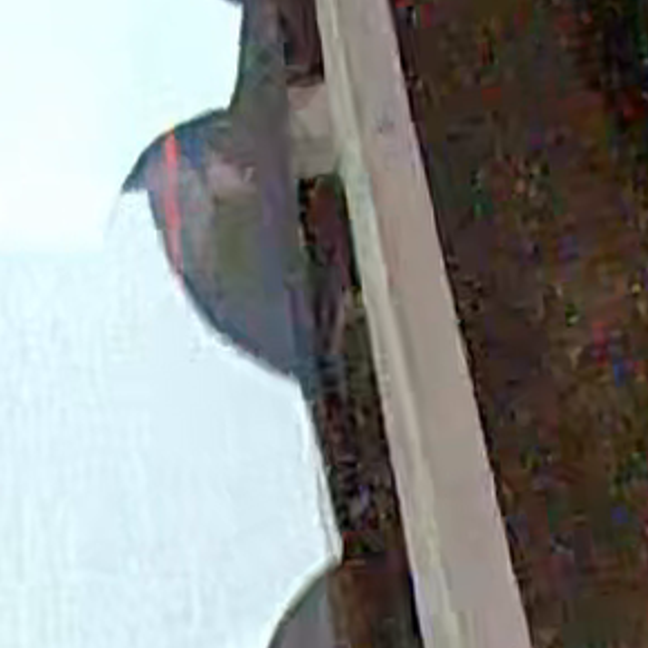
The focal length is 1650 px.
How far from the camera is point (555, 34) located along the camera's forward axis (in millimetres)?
1278

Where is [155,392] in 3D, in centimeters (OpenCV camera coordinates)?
(-7.0, 2.8, 67.9)

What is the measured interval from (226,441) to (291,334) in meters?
0.073

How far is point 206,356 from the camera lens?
0.701m

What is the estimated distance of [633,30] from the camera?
4.086 ft

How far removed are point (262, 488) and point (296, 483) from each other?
0.046 ft

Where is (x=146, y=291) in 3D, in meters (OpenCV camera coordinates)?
(-0.078, -0.014, 0.718)

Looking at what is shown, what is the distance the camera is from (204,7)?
0.914 meters

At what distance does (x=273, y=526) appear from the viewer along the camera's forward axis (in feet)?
2.092

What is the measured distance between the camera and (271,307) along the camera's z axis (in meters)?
0.724

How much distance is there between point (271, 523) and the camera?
0.638 meters

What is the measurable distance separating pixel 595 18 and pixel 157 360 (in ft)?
2.272

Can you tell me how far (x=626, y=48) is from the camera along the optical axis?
1.256 metres

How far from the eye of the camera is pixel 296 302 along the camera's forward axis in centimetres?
73.1

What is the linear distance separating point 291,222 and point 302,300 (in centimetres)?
5.8

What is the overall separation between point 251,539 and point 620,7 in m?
0.751

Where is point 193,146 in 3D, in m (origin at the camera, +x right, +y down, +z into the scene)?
(-0.064, -0.087, 0.801)

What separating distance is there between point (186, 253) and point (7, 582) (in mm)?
193
